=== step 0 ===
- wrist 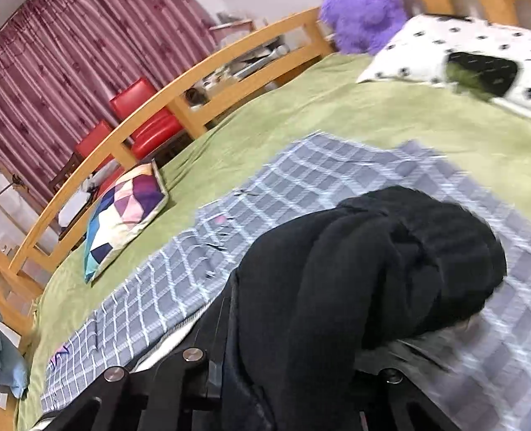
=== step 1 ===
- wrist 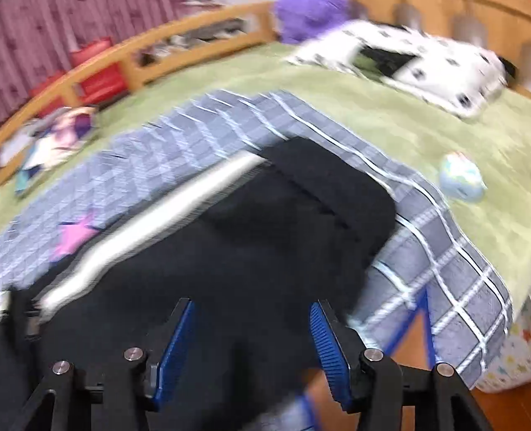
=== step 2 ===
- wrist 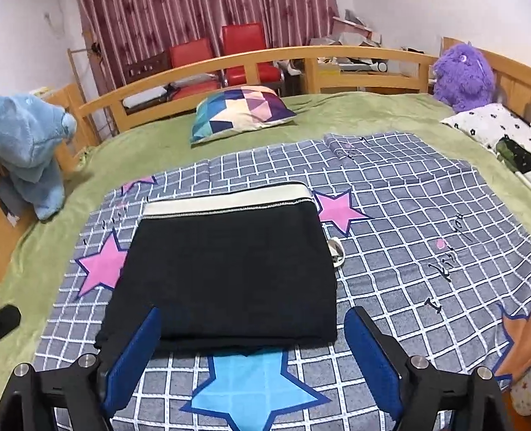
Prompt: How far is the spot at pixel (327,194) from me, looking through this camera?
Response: About 51.9 centimetres

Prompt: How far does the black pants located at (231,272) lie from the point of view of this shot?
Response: About 34.1 centimetres

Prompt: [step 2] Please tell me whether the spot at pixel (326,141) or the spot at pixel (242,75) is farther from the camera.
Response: The spot at pixel (242,75)

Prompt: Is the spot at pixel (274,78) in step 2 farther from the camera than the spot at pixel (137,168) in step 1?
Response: Yes

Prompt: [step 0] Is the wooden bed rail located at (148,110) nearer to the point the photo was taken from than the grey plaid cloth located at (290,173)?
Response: No

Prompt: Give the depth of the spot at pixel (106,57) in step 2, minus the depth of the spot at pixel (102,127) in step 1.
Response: 109.3 centimetres

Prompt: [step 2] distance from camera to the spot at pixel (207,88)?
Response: About 172.4 centimetres

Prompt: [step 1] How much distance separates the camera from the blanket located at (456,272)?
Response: About 16.3 centimetres

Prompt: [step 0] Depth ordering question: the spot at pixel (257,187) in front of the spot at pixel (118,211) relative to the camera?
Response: Yes

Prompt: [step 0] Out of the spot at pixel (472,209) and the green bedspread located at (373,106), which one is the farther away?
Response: The green bedspread located at (373,106)

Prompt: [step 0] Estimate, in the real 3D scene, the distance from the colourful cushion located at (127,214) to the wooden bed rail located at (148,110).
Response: About 41.8 centimetres

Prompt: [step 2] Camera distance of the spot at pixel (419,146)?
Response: About 65.9 centimetres

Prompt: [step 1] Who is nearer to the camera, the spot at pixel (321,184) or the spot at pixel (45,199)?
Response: The spot at pixel (321,184)

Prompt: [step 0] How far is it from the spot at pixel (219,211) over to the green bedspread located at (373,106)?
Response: About 41.9 centimetres

